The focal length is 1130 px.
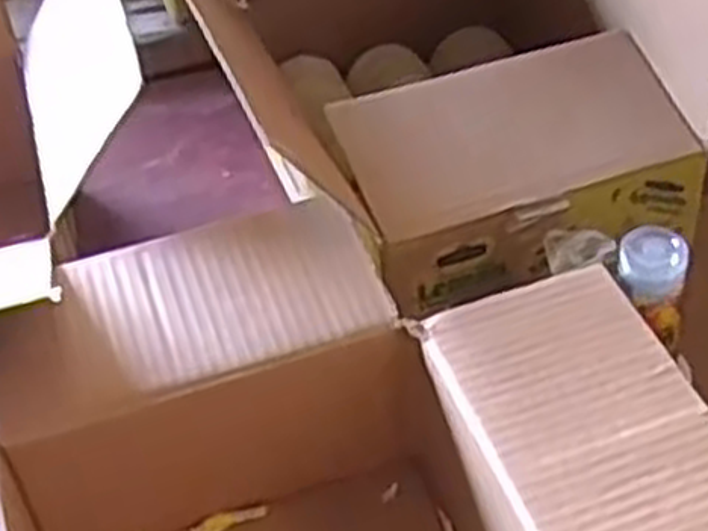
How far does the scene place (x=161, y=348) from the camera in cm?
63.7

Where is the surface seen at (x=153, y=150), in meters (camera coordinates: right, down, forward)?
(-0.174, -0.100, 0.989)

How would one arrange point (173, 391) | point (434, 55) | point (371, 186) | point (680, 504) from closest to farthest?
point (680, 504) → point (173, 391) → point (371, 186) → point (434, 55)

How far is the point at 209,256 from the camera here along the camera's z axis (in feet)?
2.27

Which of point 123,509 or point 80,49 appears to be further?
point 80,49

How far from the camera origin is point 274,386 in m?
0.66

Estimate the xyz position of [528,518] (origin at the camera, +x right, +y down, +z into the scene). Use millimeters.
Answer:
(86, 125, 550)

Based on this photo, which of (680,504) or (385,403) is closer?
(680,504)

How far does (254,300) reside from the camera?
66.2 centimetres

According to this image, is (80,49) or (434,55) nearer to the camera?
(80,49)

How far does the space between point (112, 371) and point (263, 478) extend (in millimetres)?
114

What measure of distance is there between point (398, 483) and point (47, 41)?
41.4cm

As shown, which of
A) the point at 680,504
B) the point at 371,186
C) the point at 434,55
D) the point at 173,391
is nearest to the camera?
the point at 680,504

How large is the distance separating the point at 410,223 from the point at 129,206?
12.82 inches

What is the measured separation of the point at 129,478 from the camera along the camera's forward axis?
66.7 centimetres

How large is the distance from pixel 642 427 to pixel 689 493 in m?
0.04

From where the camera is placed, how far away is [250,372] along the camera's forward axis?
64.2 centimetres

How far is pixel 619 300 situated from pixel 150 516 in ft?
1.02

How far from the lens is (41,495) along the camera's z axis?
65.1 cm

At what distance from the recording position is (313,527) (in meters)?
0.69

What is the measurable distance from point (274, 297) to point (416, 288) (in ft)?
0.36

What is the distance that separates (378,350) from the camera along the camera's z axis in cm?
65.2

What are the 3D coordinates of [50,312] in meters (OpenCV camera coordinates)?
(-0.174, 0.027, 0.657)
